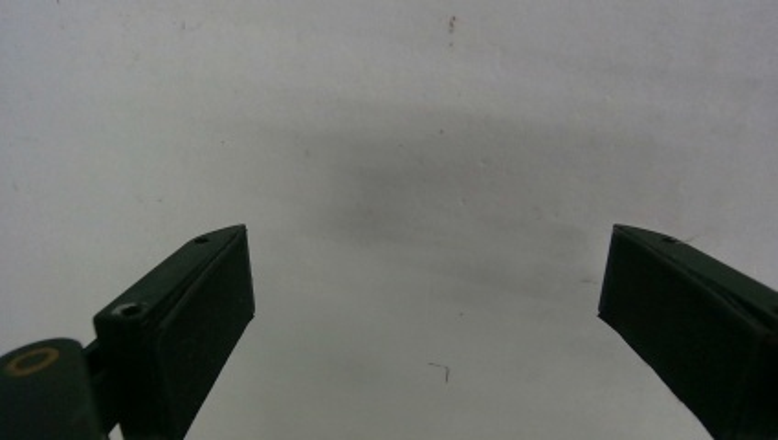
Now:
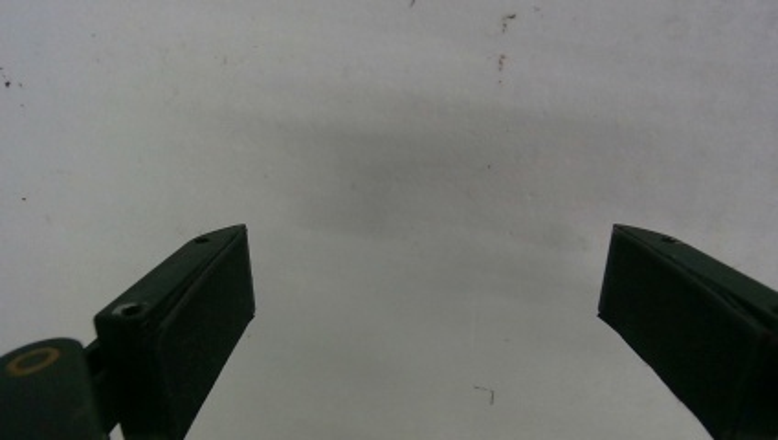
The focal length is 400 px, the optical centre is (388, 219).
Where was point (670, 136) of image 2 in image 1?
[625, 100]
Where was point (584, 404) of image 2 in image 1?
[541, 383]
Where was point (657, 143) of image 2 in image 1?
[612, 108]
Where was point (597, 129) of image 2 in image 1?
[549, 93]
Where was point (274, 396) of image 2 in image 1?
[231, 371]
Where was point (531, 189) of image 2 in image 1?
[484, 156]
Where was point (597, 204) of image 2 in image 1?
[551, 171]
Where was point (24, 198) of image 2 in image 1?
out of view
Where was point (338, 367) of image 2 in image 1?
[294, 341]
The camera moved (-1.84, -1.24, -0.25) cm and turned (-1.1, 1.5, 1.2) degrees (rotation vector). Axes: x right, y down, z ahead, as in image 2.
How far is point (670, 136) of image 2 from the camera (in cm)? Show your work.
Same point in image 1: (625, 100)
Lens distortion: small
With the camera's turn undone = (625, 100) rotated by (1.1, -1.5, -1.2) degrees = (610, 89)
Shift in x = 610 - 670 = -60 px
Pixels from centre = 610 - 388 = 222 px
Depth = (focal length * move right - pixels from centre * move ahead) / shift = (400 * (-1.84) - 222 * (-0.25)) / (-60) = (-736 - (-55.5)) / (-60) = -680.5 / (-60) = 11.3 cm
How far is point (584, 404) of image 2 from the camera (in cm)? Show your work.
Same point in image 1: (541, 383)
Lens distortion: small
With the camera's turn undone = (541, 383) rotated by (1.1, -1.5, -1.2) degrees = (531, 370)
Shift in x = 531 - 584 = -53 px
Pixels from centre = 531 - 388 = 143 px
Depth = (focal length * move right - pixels from centre * move ahead) / shift = (400 * (-1.84) - 143 * (-0.25)) / (-53) = (-736 - (-35.75)) / (-53) = -700.25 / (-53) = 13.2 cm
